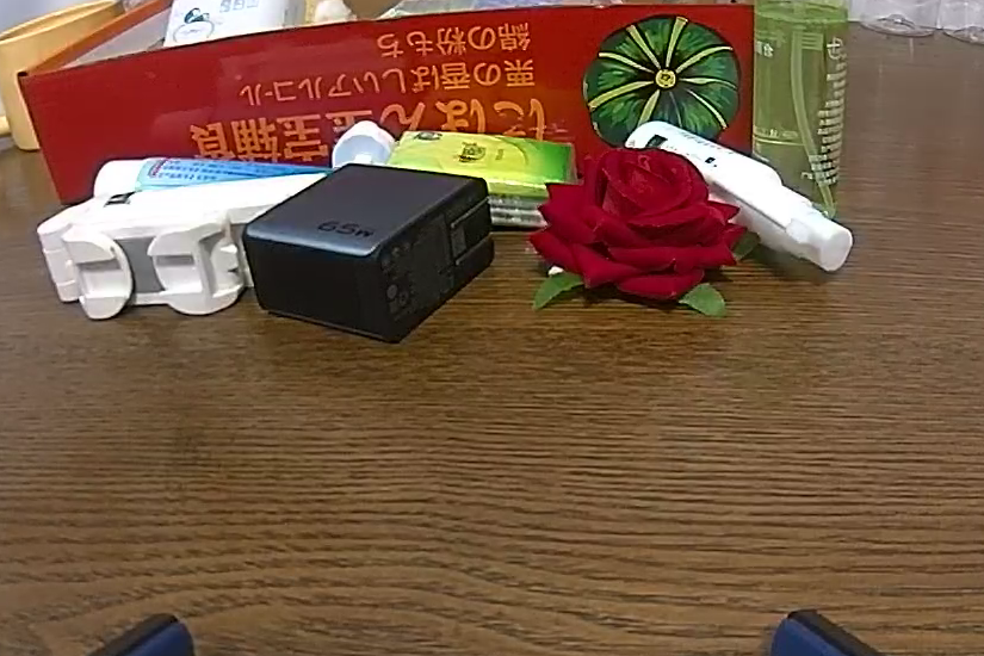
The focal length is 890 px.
**With x increasing to the right across the image, is the x-coordinate of the green spray bottle at (803, 57) greater than that of the black charger?**
yes

**A person stands across from the camera looking straight at it. To that person, is the rose at (636, 230) on the left or right side of the green spray bottle at (803, 57)?**
right

**Would a robot be mistaken if it reported that the black charger appears right of the rose at (636, 230) in the camera image?**
yes

**In a y-up frame laid over the photo, is the y component of the offset vector from the rose at (636, 230) toward the green spray bottle at (803, 57) negative or positive?**
positive

